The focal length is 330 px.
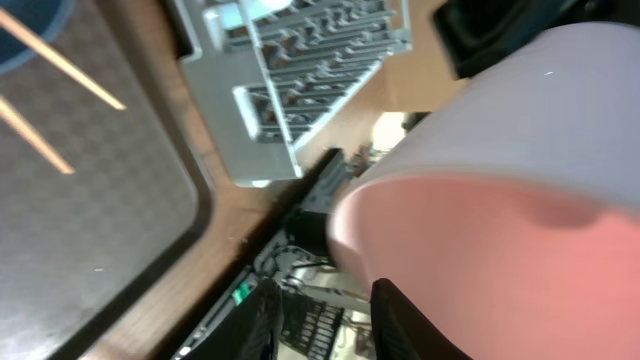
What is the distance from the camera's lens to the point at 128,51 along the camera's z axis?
281 mm

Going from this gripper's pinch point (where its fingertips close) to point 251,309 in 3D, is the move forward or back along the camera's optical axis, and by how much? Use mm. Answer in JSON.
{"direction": "back", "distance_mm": 20}

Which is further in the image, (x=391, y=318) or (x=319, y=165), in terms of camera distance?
(x=319, y=165)

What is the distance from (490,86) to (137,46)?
11.88 inches

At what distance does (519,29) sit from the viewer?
0.301 ft

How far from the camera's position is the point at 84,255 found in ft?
0.864

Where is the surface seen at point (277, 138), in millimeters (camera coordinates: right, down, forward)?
(-47, -44, 343)

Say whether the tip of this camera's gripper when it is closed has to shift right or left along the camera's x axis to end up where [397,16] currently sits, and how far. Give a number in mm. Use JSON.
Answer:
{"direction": "right", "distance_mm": 158}

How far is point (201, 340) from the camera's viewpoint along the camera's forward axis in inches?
13.77

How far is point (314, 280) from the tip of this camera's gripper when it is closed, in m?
0.421

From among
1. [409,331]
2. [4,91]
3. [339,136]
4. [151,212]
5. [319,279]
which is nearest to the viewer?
[409,331]

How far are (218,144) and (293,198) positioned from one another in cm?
17.2

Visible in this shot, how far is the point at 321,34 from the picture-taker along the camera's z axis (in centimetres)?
53.8

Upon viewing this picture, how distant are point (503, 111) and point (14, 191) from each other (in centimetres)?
29.6

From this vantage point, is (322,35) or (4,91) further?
(322,35)

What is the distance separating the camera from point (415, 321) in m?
0.069

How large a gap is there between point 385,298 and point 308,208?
0.442 meters

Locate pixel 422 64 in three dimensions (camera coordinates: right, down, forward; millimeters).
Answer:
(244, -283, 791)

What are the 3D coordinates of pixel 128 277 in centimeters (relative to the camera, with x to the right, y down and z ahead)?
(-17.9, 8.9, 29.7)

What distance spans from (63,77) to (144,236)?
149 mm

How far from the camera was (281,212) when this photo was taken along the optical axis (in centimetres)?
49.0

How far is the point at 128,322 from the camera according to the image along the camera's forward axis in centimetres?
30.1

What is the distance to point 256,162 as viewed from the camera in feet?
1.210

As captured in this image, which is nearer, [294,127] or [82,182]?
[82,182]

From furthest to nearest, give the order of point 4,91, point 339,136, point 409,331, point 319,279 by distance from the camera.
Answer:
point 339,136, point 319,279, point 4,91, point 409,331

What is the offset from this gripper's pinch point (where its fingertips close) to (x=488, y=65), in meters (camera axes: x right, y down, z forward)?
(0.050, -0.068, 0.000)

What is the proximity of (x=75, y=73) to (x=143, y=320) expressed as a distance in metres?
0.234
